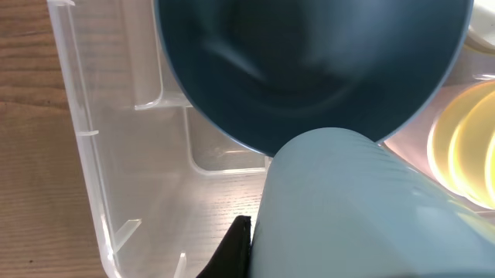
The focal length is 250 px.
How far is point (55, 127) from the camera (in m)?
0.234
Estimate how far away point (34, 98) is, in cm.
22.7
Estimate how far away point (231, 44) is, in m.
0.191
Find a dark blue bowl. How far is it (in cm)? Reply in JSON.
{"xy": [291, 66], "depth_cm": 20.1}
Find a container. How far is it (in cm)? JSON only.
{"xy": [174, 178], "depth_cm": 25.0}
